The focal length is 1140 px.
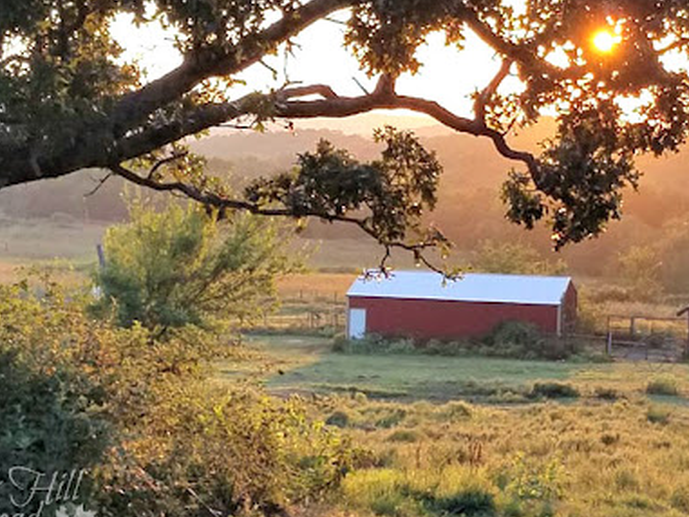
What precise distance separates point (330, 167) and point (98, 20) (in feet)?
9.22

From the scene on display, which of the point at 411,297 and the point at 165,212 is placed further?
the point at 411,297

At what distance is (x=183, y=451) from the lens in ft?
33.1

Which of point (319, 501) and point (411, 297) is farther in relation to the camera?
point (411, 297)

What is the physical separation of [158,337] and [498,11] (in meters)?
11.1

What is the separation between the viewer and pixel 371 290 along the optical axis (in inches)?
2219

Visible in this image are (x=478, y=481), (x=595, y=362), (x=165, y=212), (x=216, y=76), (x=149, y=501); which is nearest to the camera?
(x=149, y=501)

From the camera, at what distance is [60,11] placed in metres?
10.7

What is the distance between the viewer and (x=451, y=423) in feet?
81.4

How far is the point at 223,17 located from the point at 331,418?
16767 mm

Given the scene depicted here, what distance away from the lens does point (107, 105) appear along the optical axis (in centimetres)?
1054

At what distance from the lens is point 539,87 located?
1053 centimetres

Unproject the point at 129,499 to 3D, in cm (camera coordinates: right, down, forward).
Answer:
(-165, 186, 887)

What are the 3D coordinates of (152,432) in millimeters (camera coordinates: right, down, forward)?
(-1556, 1418, 9350)

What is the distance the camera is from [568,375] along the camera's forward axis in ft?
143

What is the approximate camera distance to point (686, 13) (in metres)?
9.59

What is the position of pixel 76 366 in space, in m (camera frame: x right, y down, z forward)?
(-1.95, 0.78, 8.38)

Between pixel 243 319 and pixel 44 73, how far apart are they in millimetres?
13008

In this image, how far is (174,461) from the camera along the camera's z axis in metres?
9.73

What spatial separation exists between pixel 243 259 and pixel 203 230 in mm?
979

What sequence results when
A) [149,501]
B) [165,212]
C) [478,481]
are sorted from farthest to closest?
1. [165,212]
2. [478,481]
3. [149,501]

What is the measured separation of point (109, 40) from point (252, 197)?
237cm

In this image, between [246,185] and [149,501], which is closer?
[149,501]
